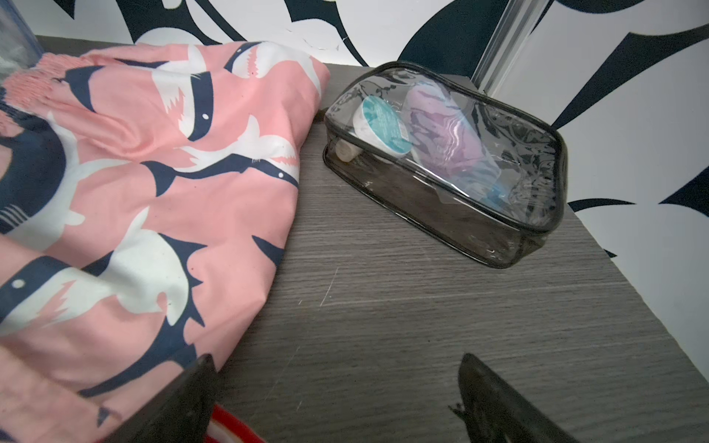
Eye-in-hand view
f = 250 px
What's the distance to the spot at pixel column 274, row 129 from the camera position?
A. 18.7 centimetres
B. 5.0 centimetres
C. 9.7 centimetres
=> A
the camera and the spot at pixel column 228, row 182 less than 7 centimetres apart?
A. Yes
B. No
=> B
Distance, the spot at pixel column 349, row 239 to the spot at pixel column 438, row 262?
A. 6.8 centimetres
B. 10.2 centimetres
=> A
